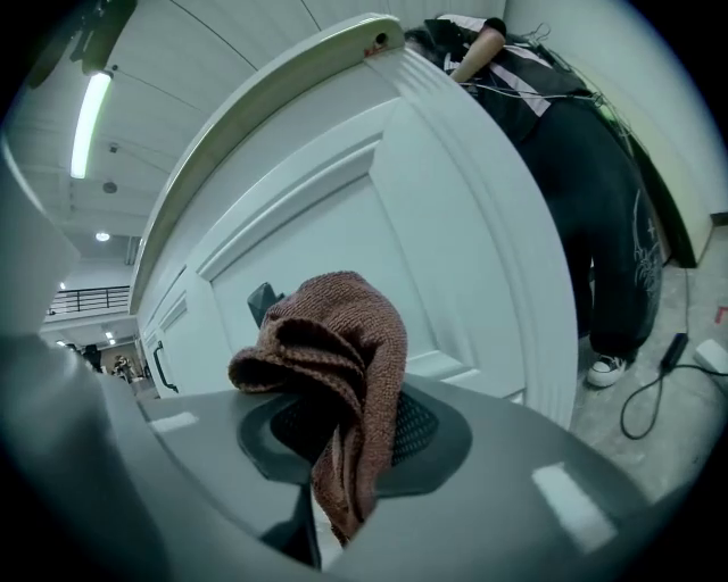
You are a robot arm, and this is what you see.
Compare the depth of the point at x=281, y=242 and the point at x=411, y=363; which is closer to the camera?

point at x=411, y=363

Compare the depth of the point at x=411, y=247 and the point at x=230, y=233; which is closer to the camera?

point at x=411, y=247

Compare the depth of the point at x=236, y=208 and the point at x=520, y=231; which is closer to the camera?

point at x=520, y=231

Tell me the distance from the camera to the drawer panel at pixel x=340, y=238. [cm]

11.4

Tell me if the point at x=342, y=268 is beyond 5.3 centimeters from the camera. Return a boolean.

True

